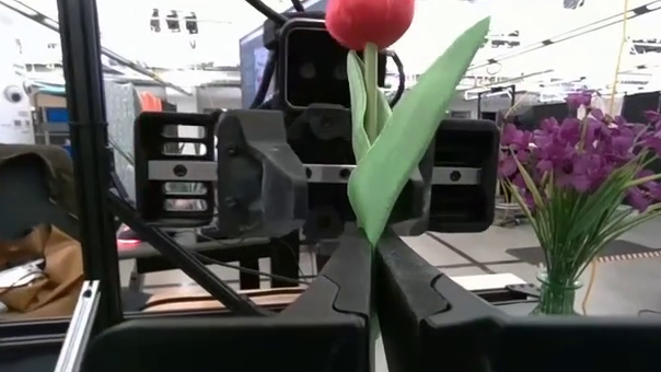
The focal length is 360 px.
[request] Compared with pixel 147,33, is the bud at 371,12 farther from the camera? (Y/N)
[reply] N
